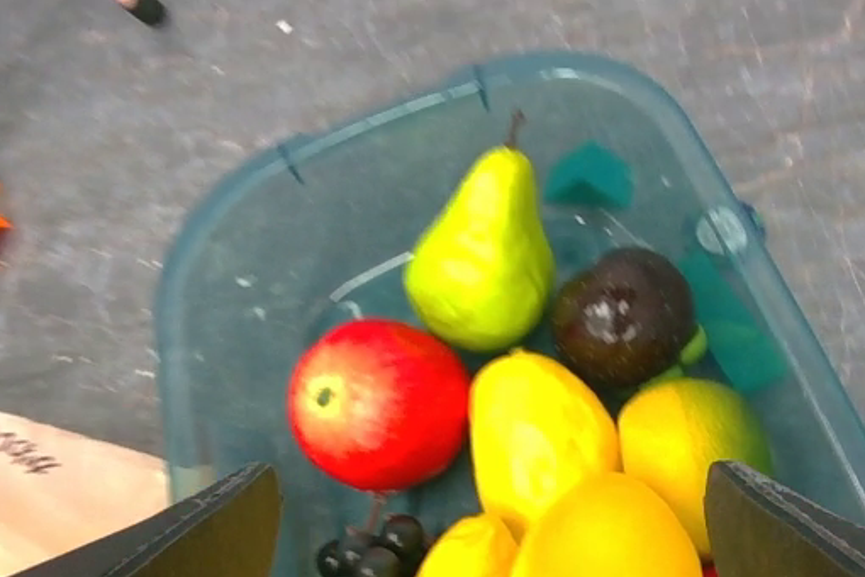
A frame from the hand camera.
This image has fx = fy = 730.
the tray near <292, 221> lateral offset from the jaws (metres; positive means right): -0.102
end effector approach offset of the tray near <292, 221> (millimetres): 216
